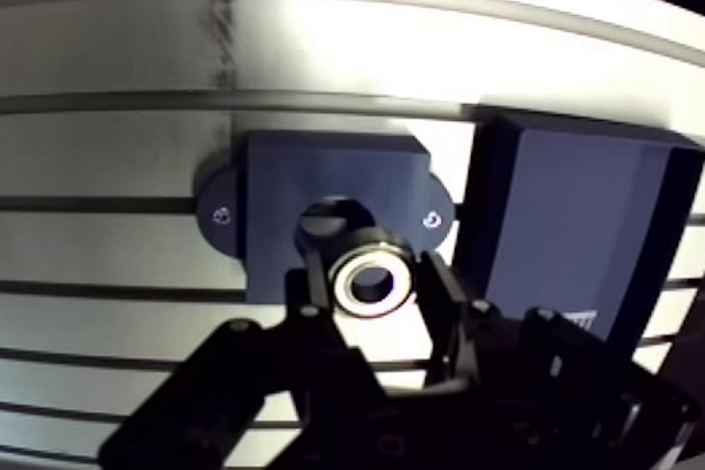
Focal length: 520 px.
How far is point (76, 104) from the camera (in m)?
0.216
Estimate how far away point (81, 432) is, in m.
0.305
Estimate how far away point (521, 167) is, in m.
0.228
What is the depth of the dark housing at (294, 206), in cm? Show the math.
Actual size ≈ 10.4 cm
Endpoints: (205, 238), (430, 158)
Size in pixels = √((430 - 205)² + (238 - 158)²) = 239 px
Depth = focal length × actual size / size in pixels = 520 × 10.4 / 239 = 22.6 cm
